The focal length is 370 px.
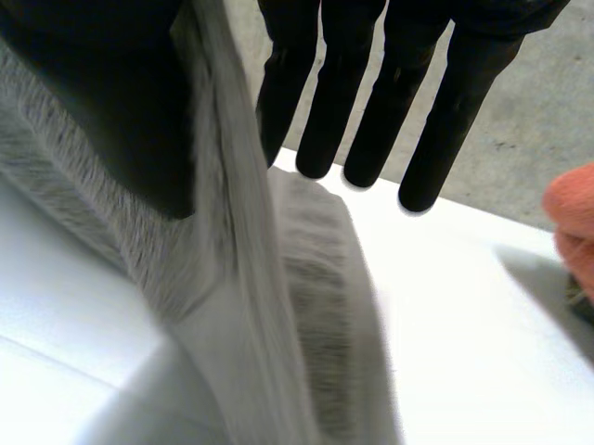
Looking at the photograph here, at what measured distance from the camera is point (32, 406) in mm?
126

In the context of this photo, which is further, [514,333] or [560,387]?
[514,333]

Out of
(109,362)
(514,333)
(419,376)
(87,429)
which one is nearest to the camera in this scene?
(87,429)

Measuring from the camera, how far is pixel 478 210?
1.940ft

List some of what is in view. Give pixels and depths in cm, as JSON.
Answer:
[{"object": "orange cloth", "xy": [575, 218], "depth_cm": 25.7}]

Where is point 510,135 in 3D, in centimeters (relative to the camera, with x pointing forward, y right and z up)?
(56.0, 33.6, 12.9)

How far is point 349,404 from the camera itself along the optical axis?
16.3cm

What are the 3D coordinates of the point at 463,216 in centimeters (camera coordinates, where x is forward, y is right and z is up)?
(50.7, 23.6, 0.4)

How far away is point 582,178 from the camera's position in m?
0.272

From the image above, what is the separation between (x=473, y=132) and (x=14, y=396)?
618 millimetres

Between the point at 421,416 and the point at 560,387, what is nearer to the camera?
the point at 421,416

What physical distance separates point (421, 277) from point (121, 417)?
0.235 meters

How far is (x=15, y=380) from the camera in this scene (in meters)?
0.132

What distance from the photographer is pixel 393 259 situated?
31.5 centimetres

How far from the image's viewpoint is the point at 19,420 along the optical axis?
0.123 m

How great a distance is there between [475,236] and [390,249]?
6.26 inches

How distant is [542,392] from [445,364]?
0.054 meters

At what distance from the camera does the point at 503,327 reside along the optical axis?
252 mm
